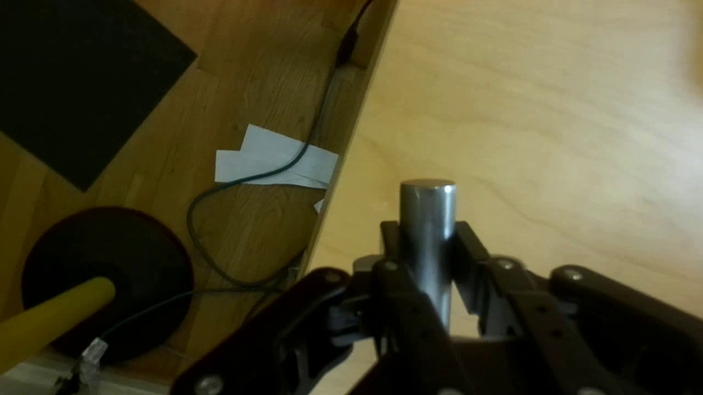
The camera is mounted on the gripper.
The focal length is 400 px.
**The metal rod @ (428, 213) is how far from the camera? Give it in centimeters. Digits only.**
15.0

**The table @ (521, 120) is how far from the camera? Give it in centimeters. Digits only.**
24.4

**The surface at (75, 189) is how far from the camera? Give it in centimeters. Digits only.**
88.6

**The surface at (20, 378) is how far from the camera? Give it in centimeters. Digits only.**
84.4

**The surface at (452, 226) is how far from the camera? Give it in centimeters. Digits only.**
15.5

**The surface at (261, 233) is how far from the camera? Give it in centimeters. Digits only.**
94.4

